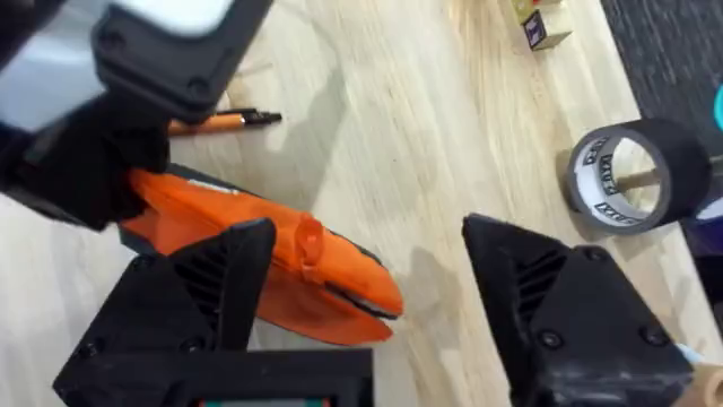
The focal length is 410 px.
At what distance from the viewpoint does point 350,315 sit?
0.28 m

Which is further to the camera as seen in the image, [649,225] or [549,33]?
[549,33]

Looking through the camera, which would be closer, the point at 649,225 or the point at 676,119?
the point at 649,225

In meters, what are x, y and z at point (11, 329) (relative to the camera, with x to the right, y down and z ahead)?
(-0.269, 0.100, 0.313)

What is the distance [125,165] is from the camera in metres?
0.25

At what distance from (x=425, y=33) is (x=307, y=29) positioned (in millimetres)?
115

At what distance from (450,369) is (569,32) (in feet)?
1.12

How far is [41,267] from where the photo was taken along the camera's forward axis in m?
0.32

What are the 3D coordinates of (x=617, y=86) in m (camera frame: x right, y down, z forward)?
(0.267, -0.118, 0.440)

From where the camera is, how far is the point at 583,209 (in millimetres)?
382

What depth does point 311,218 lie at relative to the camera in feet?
0.93

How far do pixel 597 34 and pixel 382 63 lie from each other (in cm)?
24.3

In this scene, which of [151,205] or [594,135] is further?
[594,135]

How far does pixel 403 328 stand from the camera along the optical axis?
363mm

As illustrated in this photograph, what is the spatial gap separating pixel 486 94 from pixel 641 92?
1.43m

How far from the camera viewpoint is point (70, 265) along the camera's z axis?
326mm

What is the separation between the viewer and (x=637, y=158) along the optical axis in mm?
426
